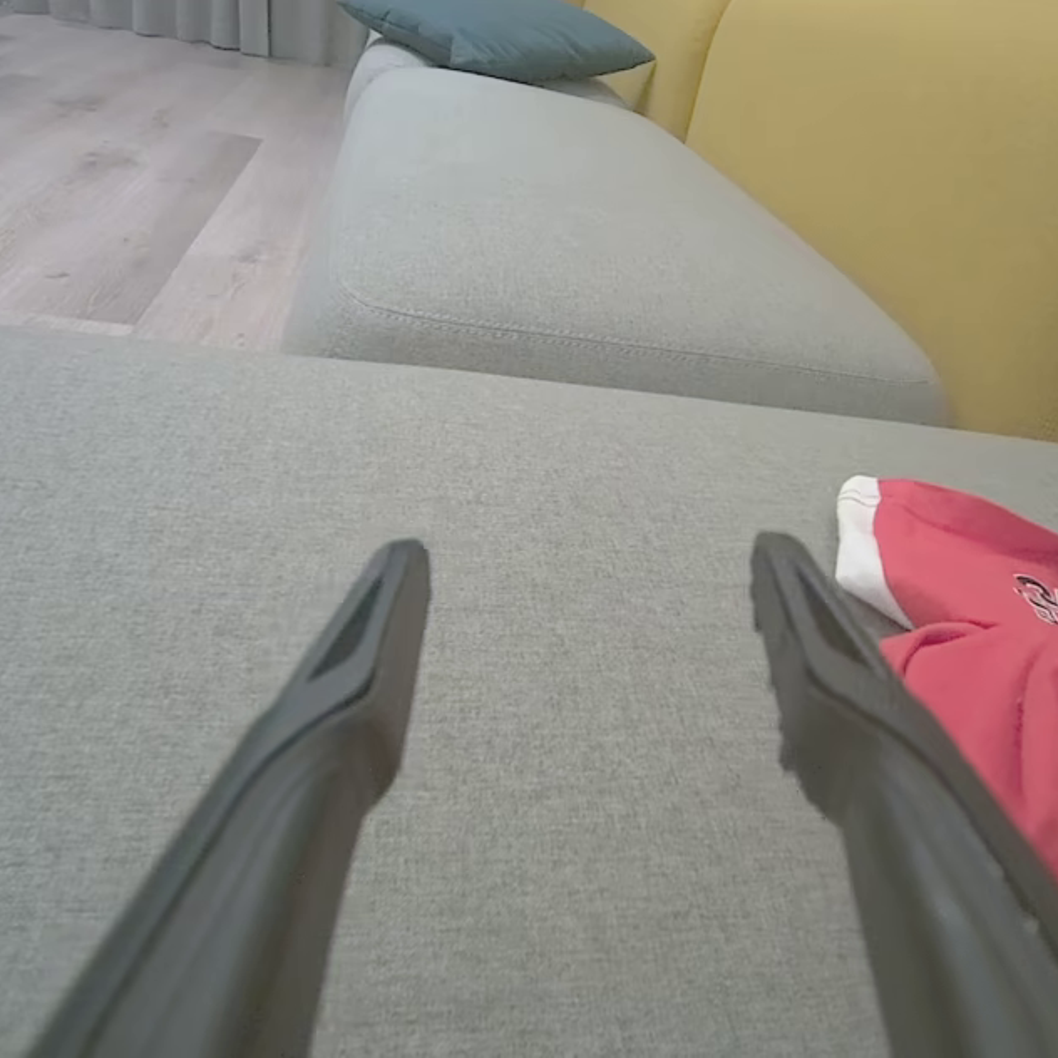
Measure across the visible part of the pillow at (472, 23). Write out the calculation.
Physical span: about 64.8 cm
Edges: (340, 0), (652, 56)
Apparent span = sqrt((652 - 340)^2 + (56 - 0)^2) = 317 px
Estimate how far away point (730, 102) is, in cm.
137.0
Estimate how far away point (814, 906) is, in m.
0.207
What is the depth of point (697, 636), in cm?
27.8
